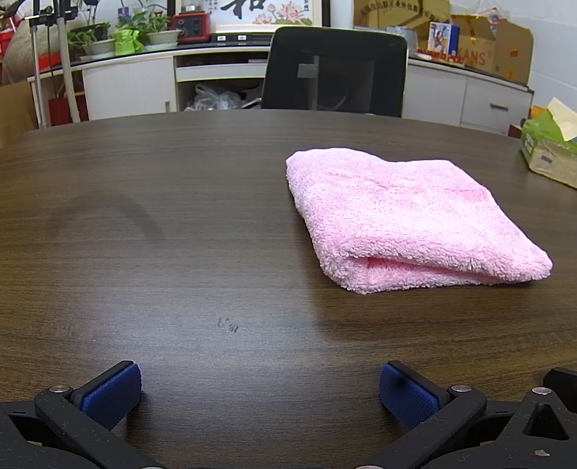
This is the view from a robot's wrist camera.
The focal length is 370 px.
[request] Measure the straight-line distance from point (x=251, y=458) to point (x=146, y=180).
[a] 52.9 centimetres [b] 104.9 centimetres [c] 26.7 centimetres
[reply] [c] 26.7 centimetres
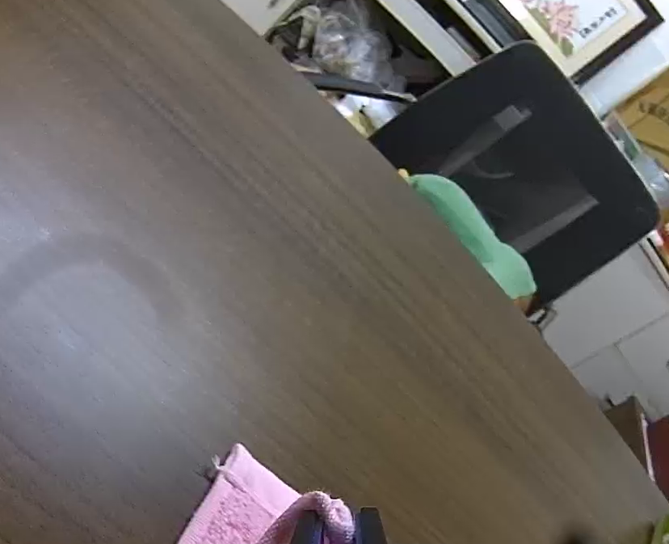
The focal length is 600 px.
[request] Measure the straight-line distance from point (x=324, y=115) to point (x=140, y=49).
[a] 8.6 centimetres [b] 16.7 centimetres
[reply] [b] 16.7 centimetres
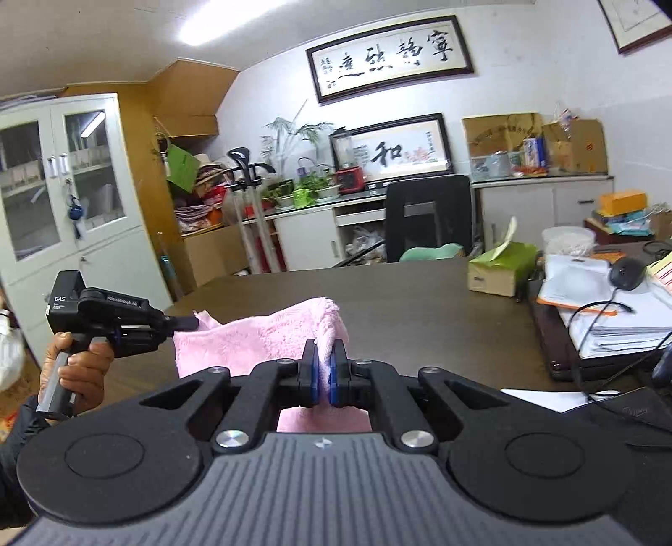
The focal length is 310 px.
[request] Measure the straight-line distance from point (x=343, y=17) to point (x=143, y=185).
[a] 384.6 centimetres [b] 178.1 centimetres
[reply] [b] 178.1 centimetres
